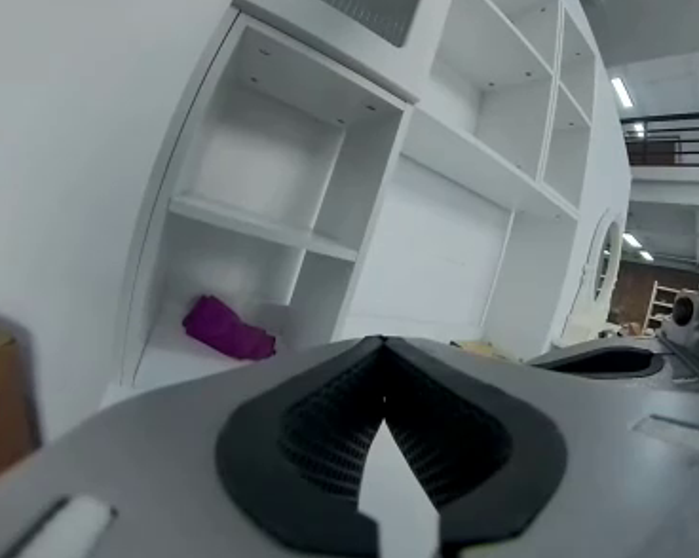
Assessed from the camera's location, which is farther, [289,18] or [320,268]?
[320,268]

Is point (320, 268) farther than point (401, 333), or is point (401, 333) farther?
point (401, 333)

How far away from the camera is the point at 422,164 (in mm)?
680

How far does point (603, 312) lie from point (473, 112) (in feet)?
5.500

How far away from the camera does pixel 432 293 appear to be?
83.4cm

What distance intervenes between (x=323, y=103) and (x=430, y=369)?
48.5cm

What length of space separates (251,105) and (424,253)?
0.567 meters

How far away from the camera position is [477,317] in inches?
37.91

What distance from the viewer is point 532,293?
0.821 metres

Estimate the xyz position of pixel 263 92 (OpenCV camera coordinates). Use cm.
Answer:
(-17.6, -34.7, 46.3)

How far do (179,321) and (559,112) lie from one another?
111.0cm

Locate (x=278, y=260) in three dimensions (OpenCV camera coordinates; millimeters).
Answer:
(-150, -35, 609)

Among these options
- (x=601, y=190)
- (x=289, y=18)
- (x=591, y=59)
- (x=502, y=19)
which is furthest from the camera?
(x=601, y=190)

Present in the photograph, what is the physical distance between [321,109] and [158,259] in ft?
1.216

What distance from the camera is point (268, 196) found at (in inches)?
22.16

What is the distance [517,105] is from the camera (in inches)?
23.31

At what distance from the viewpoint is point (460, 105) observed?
67.1 centimetres

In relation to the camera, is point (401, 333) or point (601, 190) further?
point (601, 190)

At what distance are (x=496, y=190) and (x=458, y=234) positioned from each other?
0.573 ft

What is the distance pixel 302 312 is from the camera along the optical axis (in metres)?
0.550

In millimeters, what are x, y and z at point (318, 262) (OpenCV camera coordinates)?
(-58, -29, 536)

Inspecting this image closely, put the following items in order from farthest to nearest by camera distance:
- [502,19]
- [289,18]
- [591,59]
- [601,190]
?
[601,190], [591,59], [502,19], [289,18]

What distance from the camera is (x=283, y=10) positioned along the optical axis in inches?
9.63
